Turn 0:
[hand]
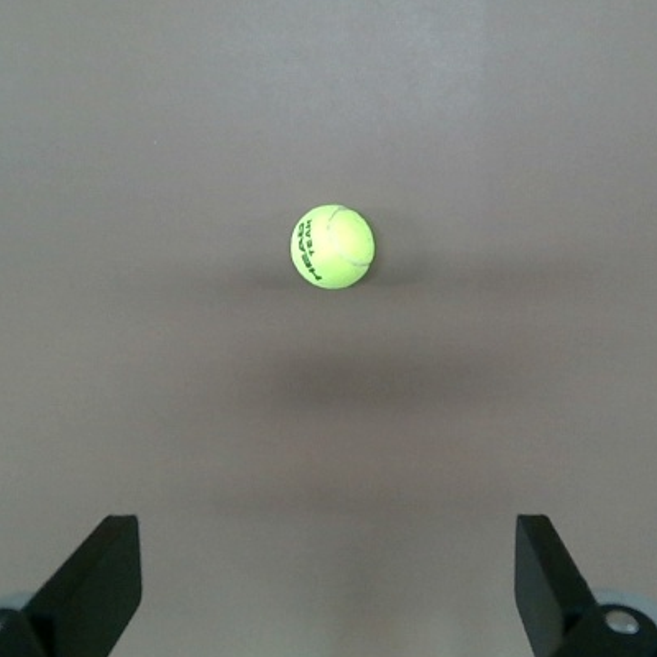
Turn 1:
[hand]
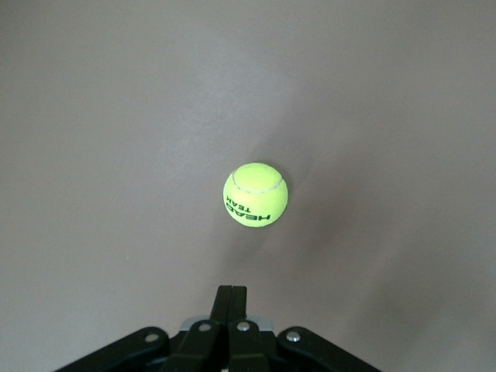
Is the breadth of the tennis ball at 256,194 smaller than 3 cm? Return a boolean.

false

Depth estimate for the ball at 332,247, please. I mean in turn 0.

About 48.5 cm.

